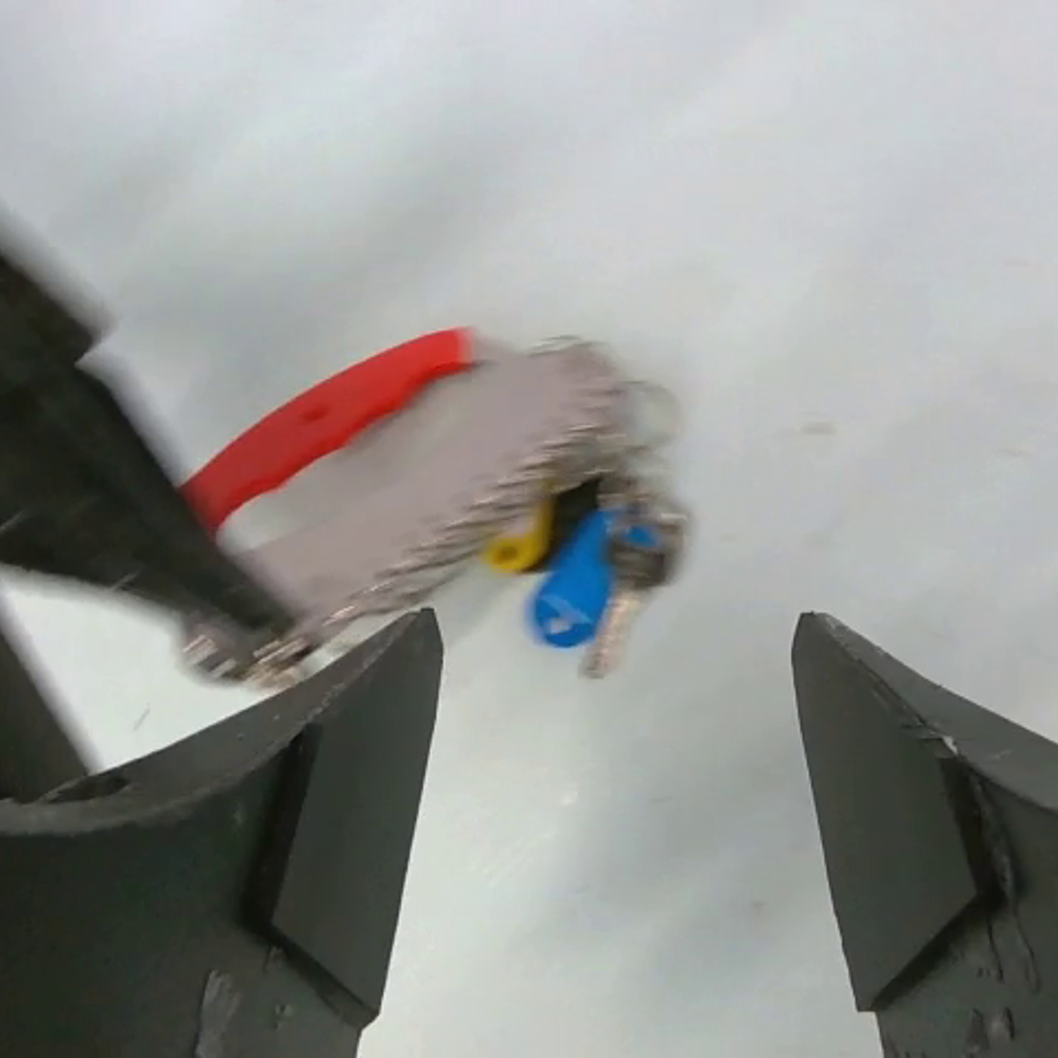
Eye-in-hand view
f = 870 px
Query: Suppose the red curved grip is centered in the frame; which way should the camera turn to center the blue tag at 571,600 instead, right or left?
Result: right
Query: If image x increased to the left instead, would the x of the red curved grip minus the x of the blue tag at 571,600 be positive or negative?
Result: positive
